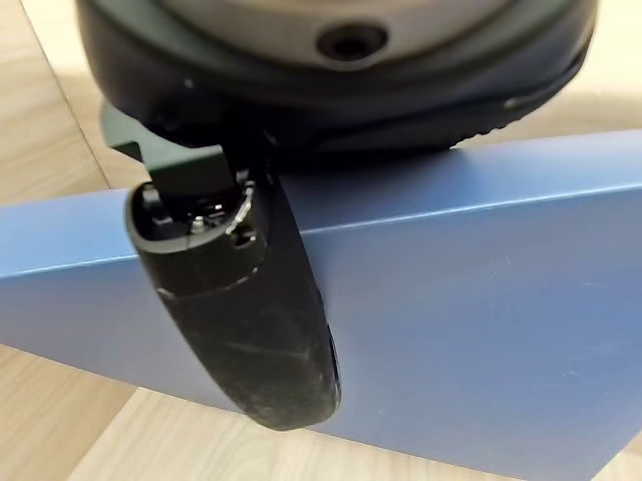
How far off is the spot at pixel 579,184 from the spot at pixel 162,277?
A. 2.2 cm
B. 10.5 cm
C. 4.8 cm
B. 10.5 cm
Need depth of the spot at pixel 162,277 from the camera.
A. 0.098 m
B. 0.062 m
B. 0.062 m
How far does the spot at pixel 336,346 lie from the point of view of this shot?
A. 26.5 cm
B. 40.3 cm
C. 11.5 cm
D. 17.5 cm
C. 11.5 cm
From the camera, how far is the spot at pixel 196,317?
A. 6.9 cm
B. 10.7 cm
A. 6.9 cm
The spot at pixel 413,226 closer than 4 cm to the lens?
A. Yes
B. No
B. No
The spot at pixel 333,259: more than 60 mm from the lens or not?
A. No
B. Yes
B. Yes
